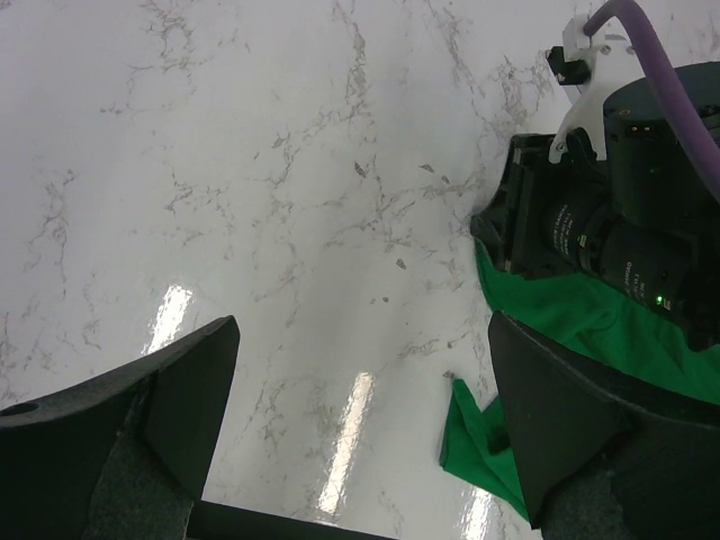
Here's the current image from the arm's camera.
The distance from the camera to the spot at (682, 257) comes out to 0.20 meters.
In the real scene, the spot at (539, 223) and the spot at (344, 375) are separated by 0.19 meters, point to point.
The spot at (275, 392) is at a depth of 0.34 meters.
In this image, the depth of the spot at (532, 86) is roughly 0.44 meters.
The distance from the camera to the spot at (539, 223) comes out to 0.29 meters.
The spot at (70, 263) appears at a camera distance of 0.31 meters.
